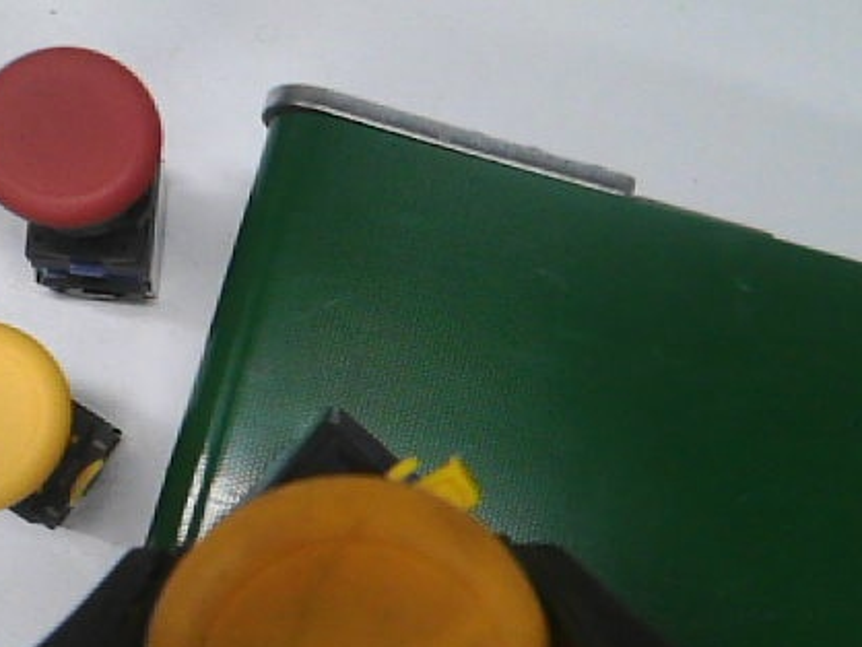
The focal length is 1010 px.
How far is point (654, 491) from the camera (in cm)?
20.9
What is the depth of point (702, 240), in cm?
21.8
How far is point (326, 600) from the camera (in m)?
0.093
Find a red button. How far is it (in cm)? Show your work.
Location: (67, 137)
Edges: (65, 48), (65, 227)
Span in the image = 227 - 48 = 179 px
Actual span: about 3.7 cm
Distance = focal length * actual span / span in the image = 1010 * 3.7 / 179 = 20.9 cm
